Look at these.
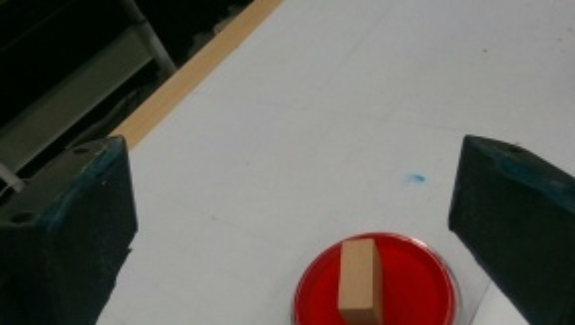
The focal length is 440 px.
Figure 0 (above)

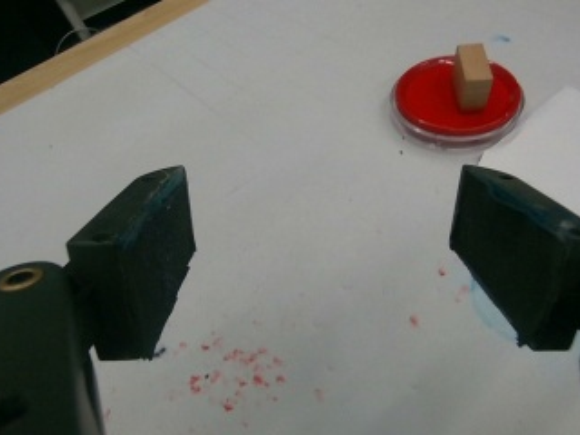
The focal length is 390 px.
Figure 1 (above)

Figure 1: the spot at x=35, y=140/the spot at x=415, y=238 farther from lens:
The spot at x=35, y=140.
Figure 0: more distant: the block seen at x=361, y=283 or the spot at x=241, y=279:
The spot at x=241, y=279.
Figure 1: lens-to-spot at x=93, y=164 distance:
0.286 metres.
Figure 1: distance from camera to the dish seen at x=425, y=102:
0.245 metres.
